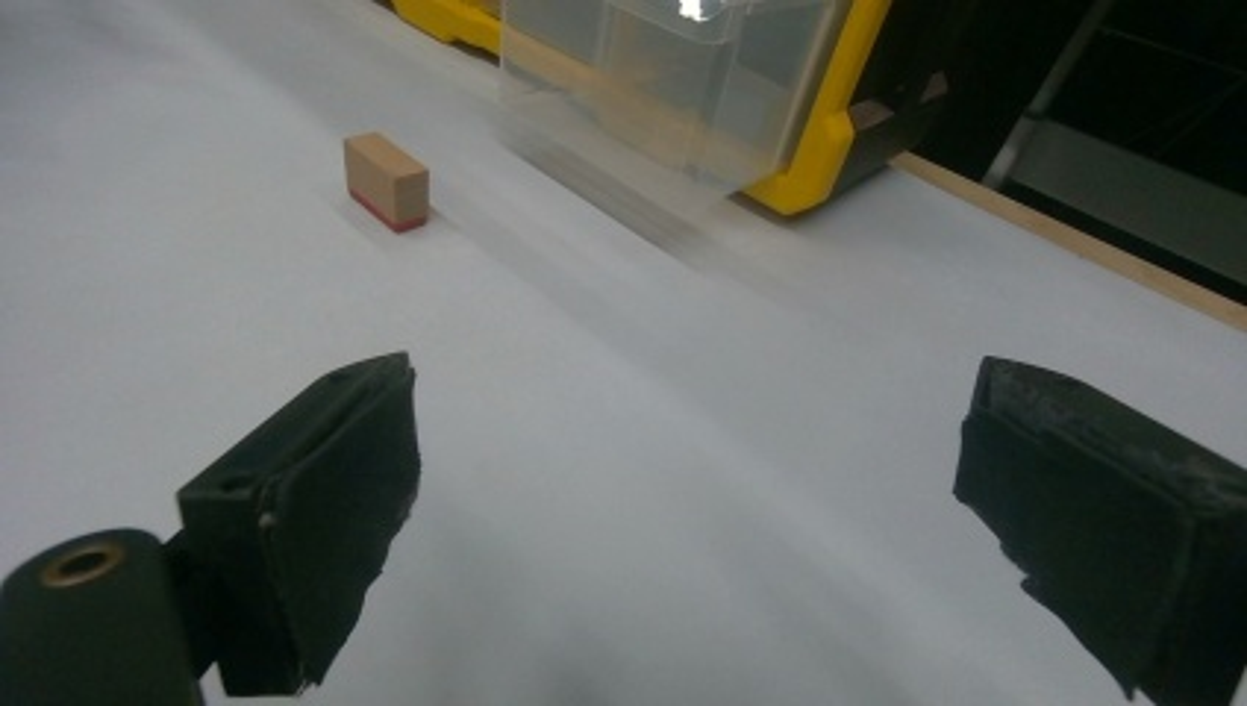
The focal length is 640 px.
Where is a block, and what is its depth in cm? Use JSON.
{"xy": [386, 177], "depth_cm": 23.3}
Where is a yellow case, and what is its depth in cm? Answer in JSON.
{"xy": [827, 130], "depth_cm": 27.1}
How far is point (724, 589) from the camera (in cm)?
16.0
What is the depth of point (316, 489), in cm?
6.6
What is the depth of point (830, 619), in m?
0.159
